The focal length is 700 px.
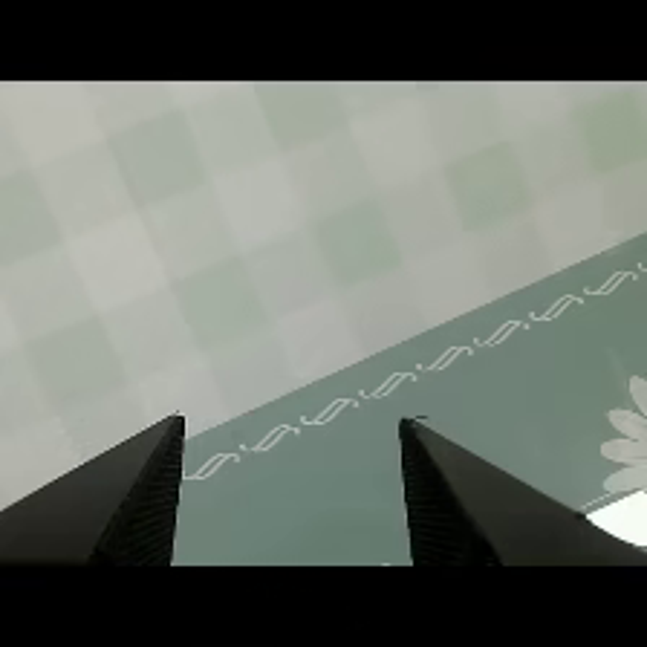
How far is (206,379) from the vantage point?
0.360m

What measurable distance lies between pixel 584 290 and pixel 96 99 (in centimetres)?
28.0

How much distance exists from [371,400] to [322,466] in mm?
44

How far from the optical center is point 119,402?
35.4 centimetres

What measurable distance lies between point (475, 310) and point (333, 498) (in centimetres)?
12.8

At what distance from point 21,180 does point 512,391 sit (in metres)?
0.280

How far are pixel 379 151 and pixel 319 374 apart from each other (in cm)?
12.2

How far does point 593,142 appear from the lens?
1.257 ft

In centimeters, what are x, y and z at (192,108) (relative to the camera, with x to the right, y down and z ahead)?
(-5.5, -11.4, 34.8)

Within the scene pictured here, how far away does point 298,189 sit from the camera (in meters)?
0.360

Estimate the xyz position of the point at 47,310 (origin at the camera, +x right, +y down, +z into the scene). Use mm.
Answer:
(-126, -12, 345)

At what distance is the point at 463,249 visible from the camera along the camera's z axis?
377 millimetres

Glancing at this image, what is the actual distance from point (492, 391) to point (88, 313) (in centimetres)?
22.1

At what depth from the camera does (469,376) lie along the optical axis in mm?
383

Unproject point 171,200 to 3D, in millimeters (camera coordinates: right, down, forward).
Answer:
(-65, -68, 350)

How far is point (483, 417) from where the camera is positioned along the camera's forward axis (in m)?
0.386

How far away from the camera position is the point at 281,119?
13.99 inches

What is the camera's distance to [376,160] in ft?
1.197
